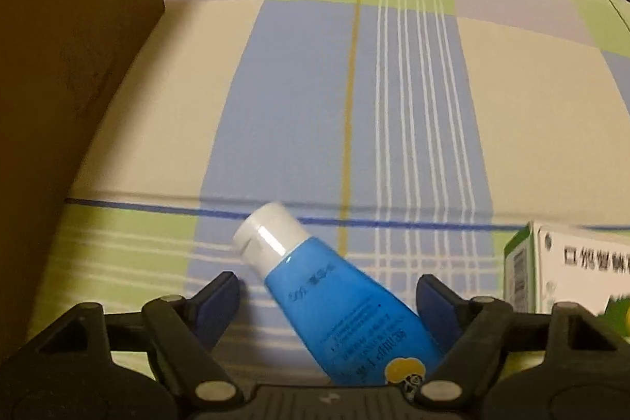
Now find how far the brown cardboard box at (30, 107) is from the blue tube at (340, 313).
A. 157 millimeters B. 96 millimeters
A
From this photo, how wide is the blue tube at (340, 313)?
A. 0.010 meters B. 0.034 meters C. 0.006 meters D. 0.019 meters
B
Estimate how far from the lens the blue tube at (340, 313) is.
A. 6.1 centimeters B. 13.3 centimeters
B
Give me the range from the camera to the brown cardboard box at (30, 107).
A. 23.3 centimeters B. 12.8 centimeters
B
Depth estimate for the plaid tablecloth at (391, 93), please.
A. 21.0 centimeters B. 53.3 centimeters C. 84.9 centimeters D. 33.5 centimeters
A
